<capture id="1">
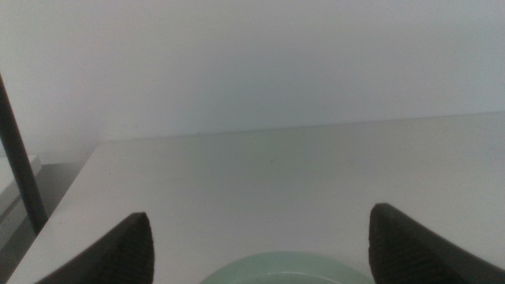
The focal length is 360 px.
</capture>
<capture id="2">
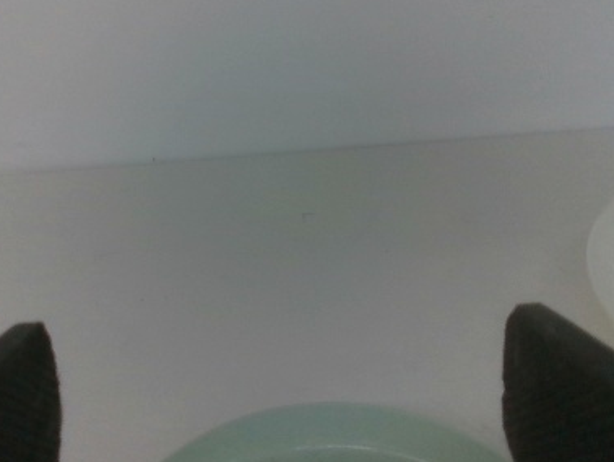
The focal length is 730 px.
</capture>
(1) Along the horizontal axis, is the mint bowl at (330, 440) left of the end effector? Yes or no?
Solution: no
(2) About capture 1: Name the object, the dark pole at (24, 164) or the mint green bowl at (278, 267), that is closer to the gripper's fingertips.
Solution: the mint green bowl
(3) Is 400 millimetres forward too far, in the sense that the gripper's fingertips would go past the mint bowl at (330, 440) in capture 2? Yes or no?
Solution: yes
